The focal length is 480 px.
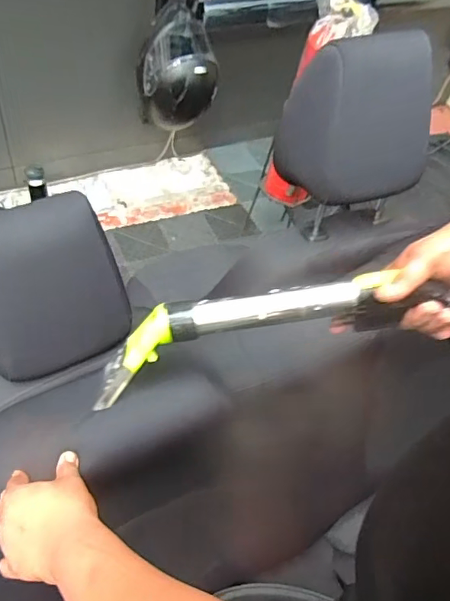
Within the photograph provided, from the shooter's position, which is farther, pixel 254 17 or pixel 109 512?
pixel 254 17

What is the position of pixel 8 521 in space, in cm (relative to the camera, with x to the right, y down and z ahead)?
(-21.2, 21.5, 41.9)

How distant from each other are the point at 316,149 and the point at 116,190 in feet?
5.274

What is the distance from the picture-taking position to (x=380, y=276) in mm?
544

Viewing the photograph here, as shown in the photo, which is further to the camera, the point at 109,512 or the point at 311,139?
the point at 311,139

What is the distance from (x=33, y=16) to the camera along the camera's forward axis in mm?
1736

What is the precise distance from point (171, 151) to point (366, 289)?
2.040 metres

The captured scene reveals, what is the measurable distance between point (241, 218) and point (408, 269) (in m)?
1.690

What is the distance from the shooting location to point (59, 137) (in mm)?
2133

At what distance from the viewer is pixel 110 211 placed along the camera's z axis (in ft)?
6.827

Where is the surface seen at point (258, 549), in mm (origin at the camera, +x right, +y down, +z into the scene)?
(71, 546, 981)

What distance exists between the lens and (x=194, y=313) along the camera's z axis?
21.48 inches

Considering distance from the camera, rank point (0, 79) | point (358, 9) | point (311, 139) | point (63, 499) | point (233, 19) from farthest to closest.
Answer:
point (233, 19), point (0, 79), point (358, 9), point (311, 139), point (63, 499)

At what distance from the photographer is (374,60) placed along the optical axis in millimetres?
733

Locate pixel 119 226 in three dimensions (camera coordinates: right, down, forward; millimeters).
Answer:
(-453, -288, 2052)

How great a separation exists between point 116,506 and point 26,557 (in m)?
0.252

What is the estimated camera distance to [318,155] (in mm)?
749

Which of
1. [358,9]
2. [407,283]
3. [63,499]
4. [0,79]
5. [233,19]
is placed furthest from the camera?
[233,19]

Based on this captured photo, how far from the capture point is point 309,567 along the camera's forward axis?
1.193 meters

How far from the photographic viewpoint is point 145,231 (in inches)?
80.37

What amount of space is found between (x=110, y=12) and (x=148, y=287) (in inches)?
42.29

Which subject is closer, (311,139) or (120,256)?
(311,139)

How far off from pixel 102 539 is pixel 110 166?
7.041ft
